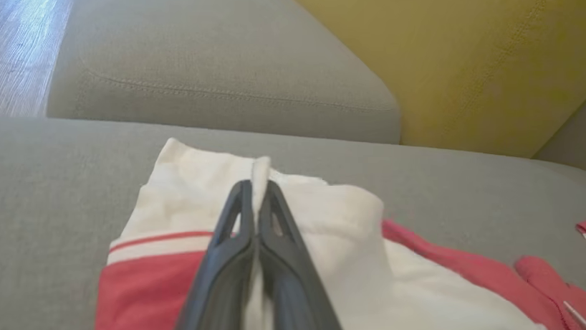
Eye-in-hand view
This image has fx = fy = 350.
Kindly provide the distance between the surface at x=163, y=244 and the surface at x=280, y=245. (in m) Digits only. 0.113
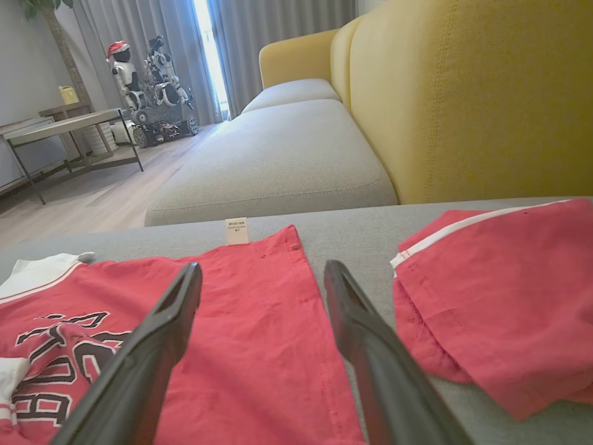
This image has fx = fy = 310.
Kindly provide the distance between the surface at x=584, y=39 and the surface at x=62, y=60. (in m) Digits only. 4.111
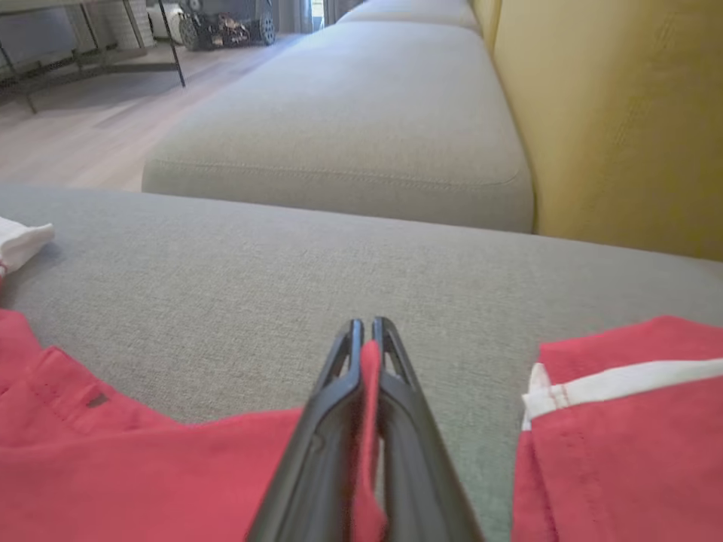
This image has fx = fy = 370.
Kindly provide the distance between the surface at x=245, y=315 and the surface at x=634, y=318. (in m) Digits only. 0.236
